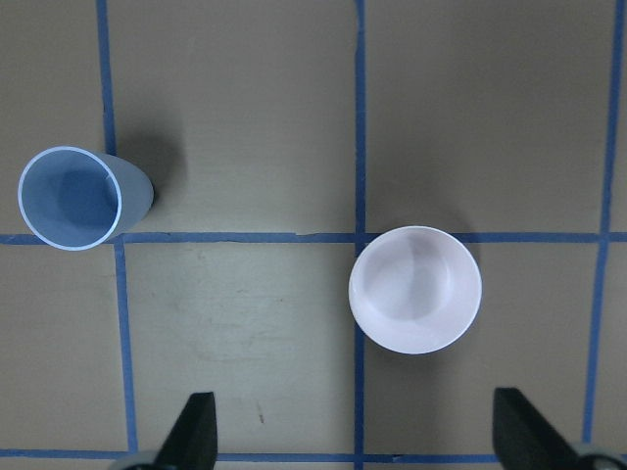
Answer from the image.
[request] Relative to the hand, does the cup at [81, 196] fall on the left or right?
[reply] left
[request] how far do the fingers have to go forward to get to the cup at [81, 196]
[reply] about 21.2 centimeters
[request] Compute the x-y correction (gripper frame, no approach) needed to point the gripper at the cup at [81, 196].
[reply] left: 20.1 centimeters and up: 6.8 centimeters
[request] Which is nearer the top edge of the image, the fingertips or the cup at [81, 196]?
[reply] the cup at [81, 196]
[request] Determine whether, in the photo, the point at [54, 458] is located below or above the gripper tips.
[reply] below
